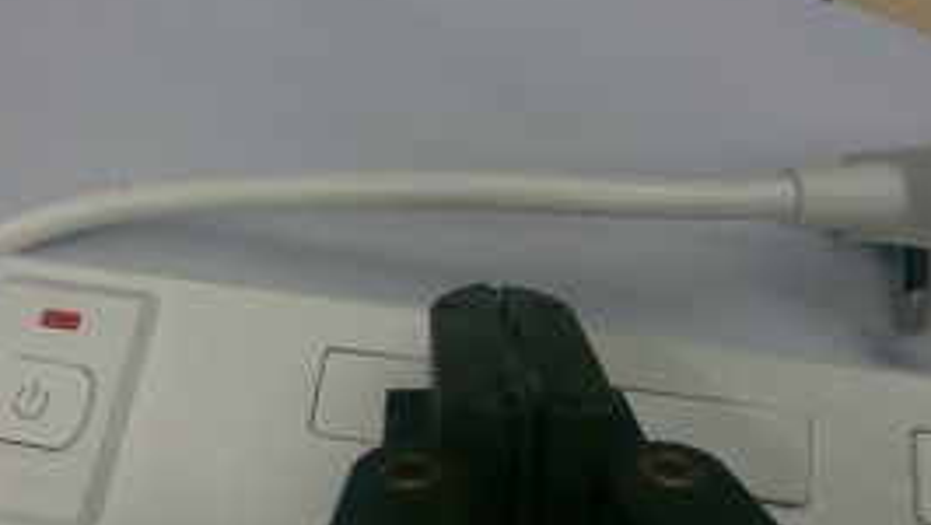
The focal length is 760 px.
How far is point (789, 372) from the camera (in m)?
0.115
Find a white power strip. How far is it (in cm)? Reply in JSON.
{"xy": [155, 421], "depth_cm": 11.9}
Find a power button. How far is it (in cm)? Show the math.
Location: (33, 404)
Edge pixels: (27, 442), (40, 362)
Size in the image = √((40 − 27)² + (442 − 362)²) = 81 px
Actual size ≈ 1.2 cm
Depth = focal length × actual size ÷ size in the image = 760 × 1.2 ÷ 81 = 11.3 cm
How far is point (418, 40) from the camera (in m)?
0.172
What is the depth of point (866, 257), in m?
0.147
